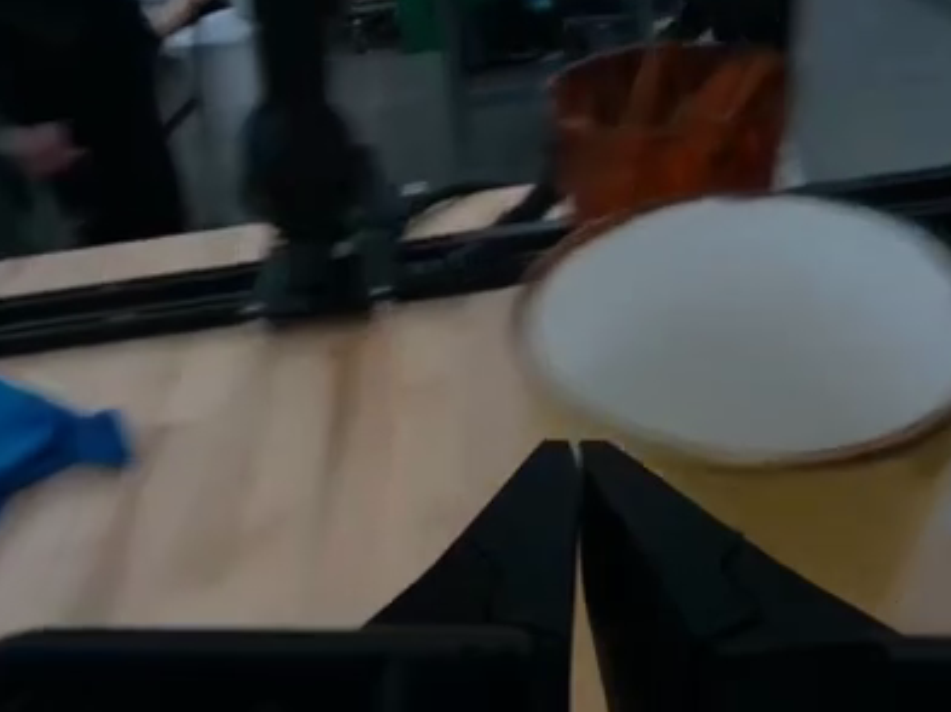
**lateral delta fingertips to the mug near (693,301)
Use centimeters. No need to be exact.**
Just about 3 centimetres to the right.

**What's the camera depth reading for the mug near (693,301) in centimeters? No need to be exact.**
It's roughly 18 centimetres from the lens.

